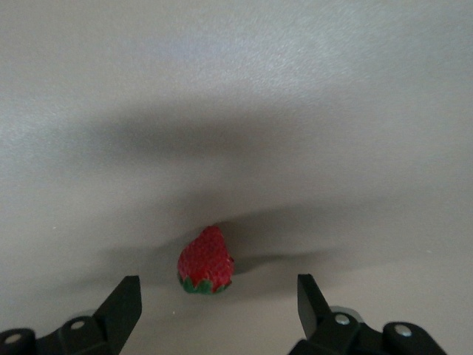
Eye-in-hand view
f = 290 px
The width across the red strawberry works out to 0.03 metres.
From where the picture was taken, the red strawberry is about 0.16 metres away.
